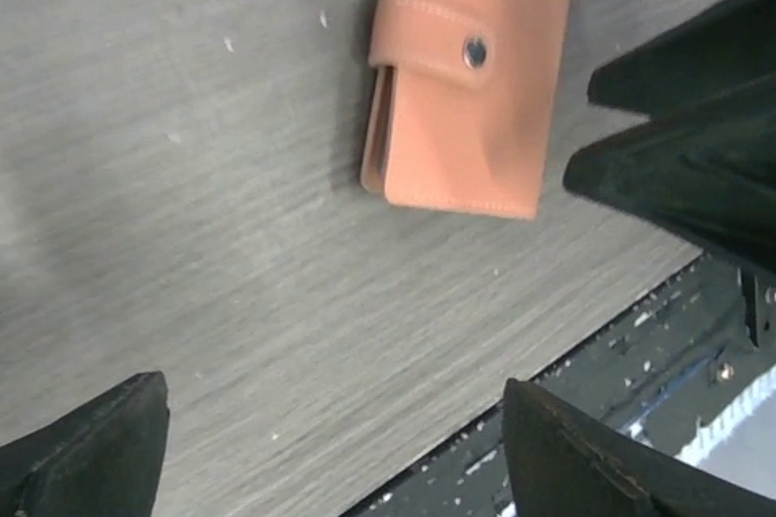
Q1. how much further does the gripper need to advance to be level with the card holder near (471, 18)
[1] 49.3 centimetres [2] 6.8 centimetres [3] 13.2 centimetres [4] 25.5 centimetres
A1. [3]

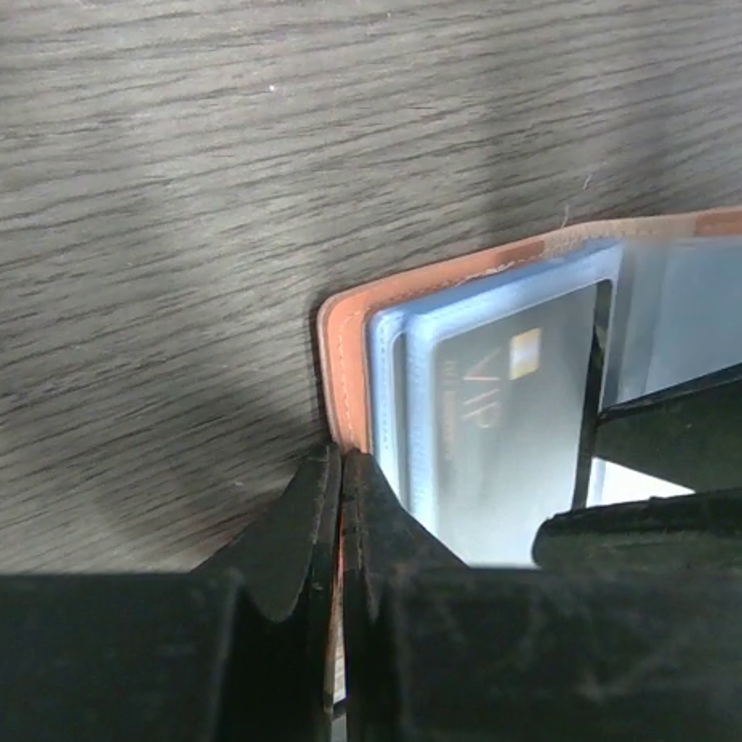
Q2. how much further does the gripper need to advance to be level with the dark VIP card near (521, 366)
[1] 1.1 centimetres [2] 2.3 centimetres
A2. [2]

